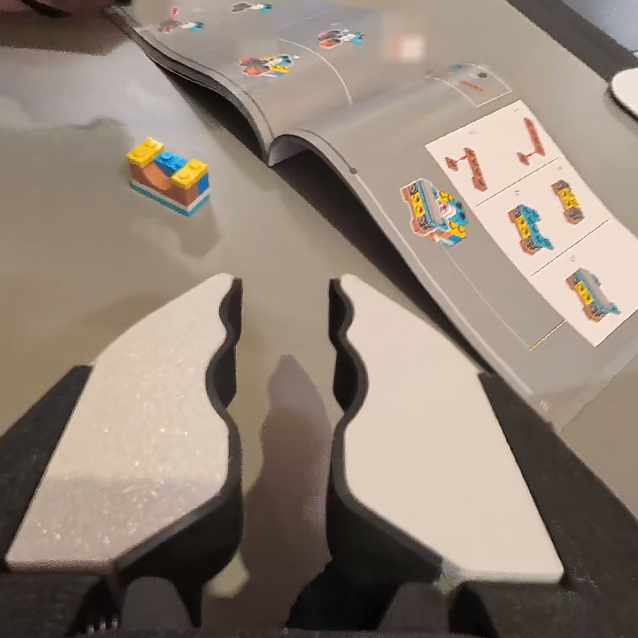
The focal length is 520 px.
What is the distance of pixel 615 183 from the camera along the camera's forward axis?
291mm

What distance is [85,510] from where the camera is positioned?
0.221 feet

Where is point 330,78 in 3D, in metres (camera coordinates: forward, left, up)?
(0.271, -0.004, 0.127)

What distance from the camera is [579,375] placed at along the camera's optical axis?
214mm

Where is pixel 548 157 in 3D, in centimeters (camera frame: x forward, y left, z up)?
(26.5, -11.2, 8.1)

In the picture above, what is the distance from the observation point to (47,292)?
199 mm

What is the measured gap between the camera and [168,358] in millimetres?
95

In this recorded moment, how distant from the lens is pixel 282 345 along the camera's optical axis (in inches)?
7.97

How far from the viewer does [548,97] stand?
33.2 centimetres

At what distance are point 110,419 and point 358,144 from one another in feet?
0.60

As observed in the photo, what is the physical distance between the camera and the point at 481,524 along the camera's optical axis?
7.1 centimetres

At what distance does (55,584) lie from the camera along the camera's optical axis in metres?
0.06

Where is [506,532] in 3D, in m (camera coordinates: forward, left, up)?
(0.070, -0.024, -0.028)
